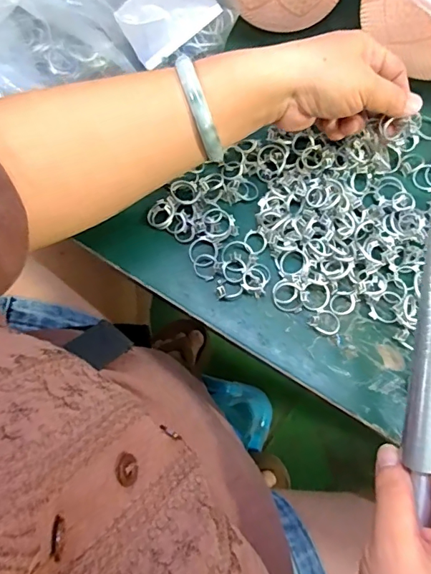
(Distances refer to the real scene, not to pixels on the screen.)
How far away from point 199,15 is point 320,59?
141 mm

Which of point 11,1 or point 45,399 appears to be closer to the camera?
point 45,399

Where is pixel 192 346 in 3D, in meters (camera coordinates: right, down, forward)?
(-0.041, 0.107, 0.837)

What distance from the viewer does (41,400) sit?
0.191m

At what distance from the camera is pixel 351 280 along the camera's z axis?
1.098ft

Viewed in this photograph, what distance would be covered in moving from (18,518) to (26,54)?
1.042ft

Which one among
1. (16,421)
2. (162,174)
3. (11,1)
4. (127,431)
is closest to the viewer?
(16,421)

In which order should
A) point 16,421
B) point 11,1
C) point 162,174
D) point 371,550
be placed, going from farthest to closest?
1. point 11,1
2. point 162,174
3. point 371,550
4. point 16,421

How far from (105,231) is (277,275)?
0.141 m

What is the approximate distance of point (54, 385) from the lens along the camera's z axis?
0.673ft

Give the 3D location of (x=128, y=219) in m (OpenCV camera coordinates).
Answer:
(-0.069, -0.055, 0.361)

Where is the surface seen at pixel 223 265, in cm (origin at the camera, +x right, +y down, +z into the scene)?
(0.7, -1.7, 34.0)

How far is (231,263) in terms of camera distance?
0.342m

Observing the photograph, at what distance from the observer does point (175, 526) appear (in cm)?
20.2

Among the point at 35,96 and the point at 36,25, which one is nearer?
the point at 35,96

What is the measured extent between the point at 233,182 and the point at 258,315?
0.360 ft

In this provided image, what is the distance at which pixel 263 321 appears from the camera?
1.093 feet

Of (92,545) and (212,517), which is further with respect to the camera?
(212,517)

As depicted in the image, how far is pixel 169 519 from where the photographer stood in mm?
204

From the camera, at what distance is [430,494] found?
0.861 ft

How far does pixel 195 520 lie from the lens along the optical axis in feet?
0.674

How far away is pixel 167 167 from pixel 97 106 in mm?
56

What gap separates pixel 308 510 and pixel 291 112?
1.273 feet
